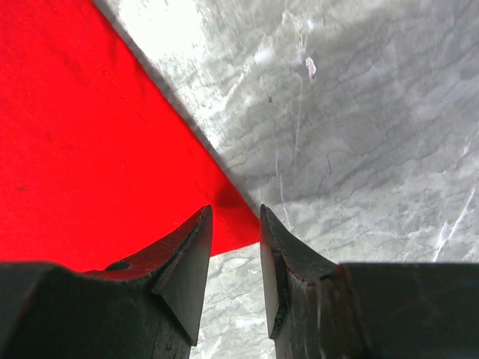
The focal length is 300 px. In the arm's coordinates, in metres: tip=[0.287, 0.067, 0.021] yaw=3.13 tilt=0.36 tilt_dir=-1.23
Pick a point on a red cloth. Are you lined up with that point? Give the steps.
Red cloth: at (103, 168)
Going straight down, the gripper lands at: (238, 200)
Gap right in the picture ~ -0.072 m
Gap up in the picture ~ 0.016 m
Picture right, in the arm's axes = (cos(yaw), sin(yaw)) = (cos(3.13), sin(3.13)) = (-1.000, 0.012)
Picture up, in the arm's axes = (-sin(yaw), cos(yaw)) = (-0.012, -1.000)
Move = gap right * picture right + gap up * picture up = -0.072 * (-1.000, 0.012) + 0.016 * (-0.012, -1.000) = (0.072, -0.017) m
New position = tip + move = (0.287, 0.067) + (0.072, -0.017) = (0.359, 0.050) m
Distance to move = sqrt(0.072**2 + (-0.017)**2) = 0.074 m
Lined up (within 0.02 m)? 0.074 >= 0.02, so no
